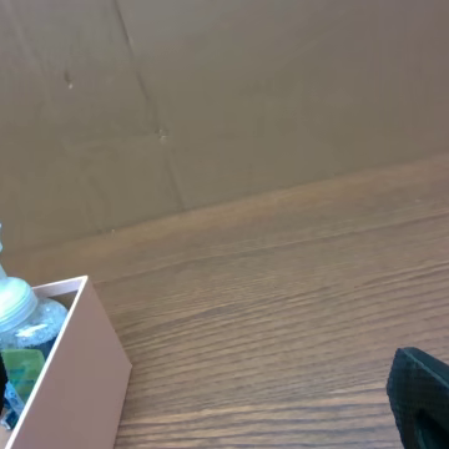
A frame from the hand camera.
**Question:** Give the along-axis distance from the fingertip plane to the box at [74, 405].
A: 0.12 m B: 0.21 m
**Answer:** A

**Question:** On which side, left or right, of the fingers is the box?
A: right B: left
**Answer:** B

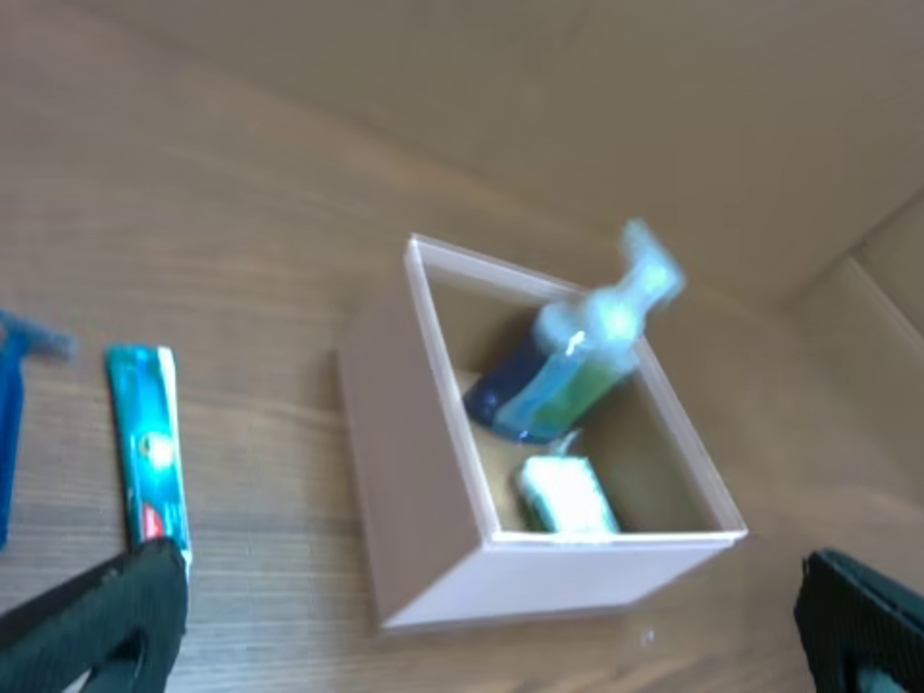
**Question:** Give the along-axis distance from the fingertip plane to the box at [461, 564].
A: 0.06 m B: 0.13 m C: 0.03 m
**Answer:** B

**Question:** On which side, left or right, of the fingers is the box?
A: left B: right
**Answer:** A

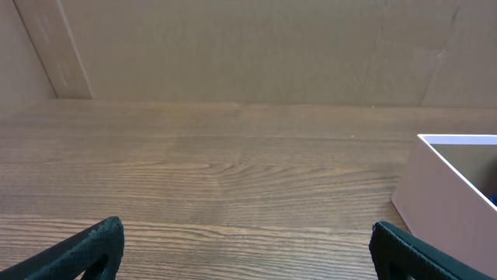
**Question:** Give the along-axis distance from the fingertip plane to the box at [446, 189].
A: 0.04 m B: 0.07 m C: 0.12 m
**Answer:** C

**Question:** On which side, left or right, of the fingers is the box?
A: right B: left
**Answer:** A

